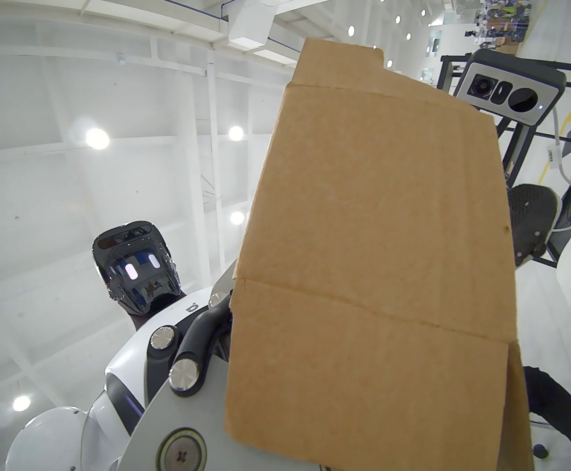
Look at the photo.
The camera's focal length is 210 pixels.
> Figure out whether the spot at pixel [107, 7] or the spot at pixel [41, 357] is nearer the camera. Answer in a sentence.
That would be the spot at pixel [107, 7].
> the depth at the spot at pixel [40, 331]? Round it. Answer in a sentence.
The camera is 2.7 meters from the spot at pixel [40, 331].
> If I'm looking through this camera, how far away is the spot at pixel [133, 22]? Round it. Tell me briefly.
Estimated at 2.2 meters.
> How far off is the spot at pixel [143, 11] from whoever took this picture? Round it. Answer in a sentence.
It's 2.0 meters away.
